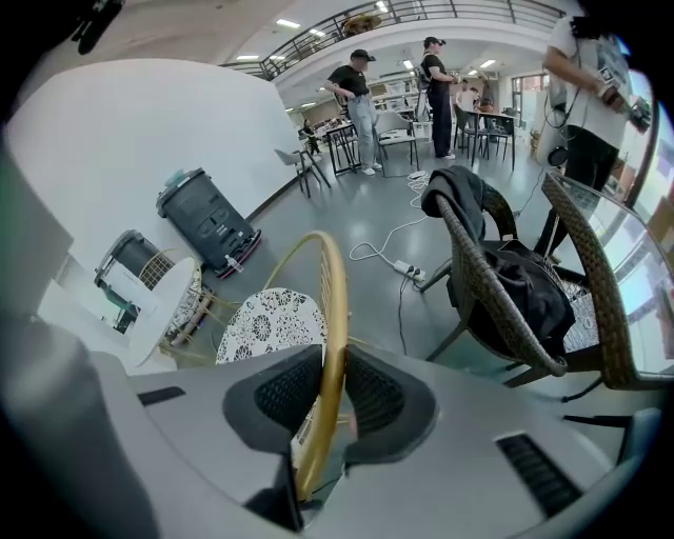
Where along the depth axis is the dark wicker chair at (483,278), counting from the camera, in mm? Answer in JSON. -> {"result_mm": 162}
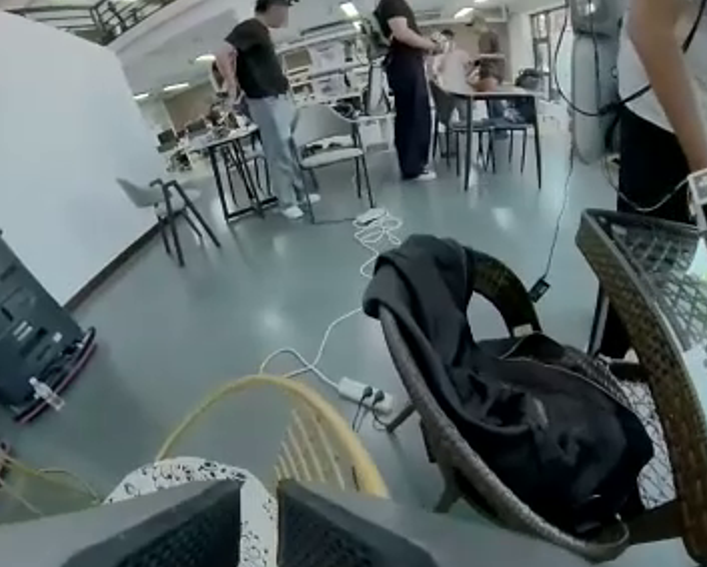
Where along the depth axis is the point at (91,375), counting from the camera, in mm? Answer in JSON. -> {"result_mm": 1229}
